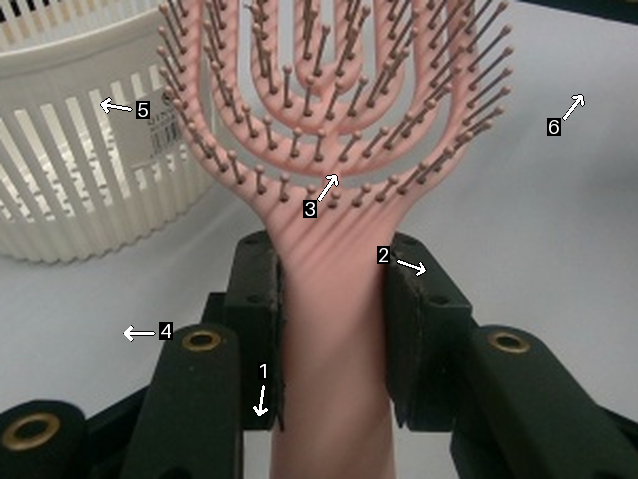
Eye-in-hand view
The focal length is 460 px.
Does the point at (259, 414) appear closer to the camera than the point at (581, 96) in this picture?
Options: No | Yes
Yes

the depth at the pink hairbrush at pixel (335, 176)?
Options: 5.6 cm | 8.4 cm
8.4 cm

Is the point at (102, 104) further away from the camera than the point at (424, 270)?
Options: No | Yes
Yes

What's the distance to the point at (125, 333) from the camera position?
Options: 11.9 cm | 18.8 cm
18.8 cm

